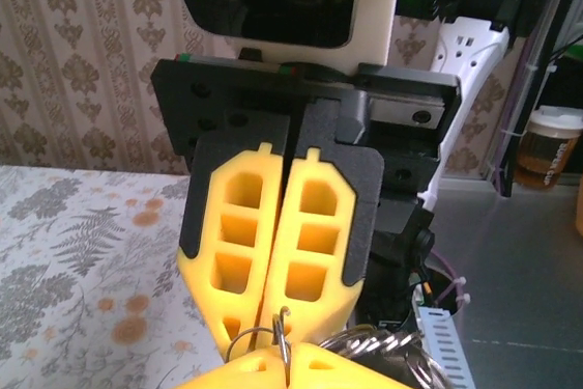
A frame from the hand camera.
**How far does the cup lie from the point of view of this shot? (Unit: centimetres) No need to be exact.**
67

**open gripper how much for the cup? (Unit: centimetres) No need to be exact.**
9

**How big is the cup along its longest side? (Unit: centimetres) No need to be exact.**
14

